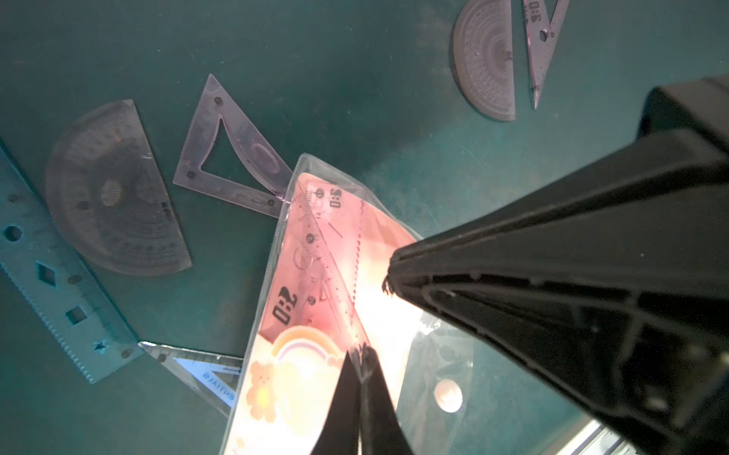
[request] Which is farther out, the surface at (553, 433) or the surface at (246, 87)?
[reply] the surface at (553, 433)
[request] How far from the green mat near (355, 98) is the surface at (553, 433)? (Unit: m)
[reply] 0.333 metres
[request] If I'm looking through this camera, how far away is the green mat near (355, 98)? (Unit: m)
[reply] 0.180 metres
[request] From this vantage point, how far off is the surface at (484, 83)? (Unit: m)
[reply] 0.205 metres
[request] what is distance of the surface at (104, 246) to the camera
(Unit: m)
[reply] 0.147 metres
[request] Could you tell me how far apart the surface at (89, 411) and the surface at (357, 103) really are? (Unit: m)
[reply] 0.242 metres
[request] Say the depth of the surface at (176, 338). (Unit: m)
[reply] 0.158 metres
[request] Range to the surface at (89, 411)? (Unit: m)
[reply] 0.148 metres
